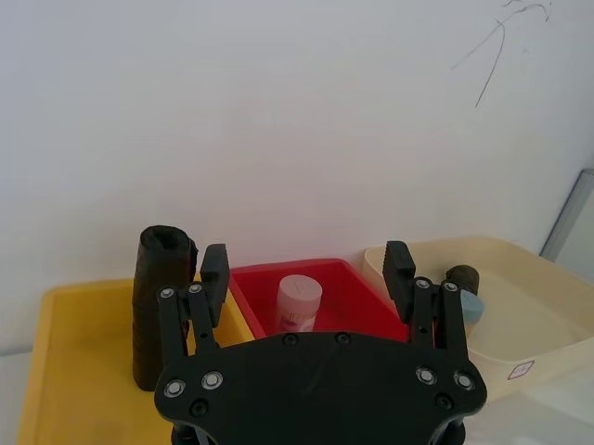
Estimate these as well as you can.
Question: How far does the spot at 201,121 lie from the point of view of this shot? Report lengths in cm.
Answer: 36.3 centimetres

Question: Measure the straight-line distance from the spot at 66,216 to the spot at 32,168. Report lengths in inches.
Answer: 2.1 inches

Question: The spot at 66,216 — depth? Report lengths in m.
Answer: 0.356 metres

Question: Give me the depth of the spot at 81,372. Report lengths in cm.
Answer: 36.0 centimetres

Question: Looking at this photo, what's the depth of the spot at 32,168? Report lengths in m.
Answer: 0.324 metres

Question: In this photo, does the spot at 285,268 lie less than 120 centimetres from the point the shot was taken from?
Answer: yes

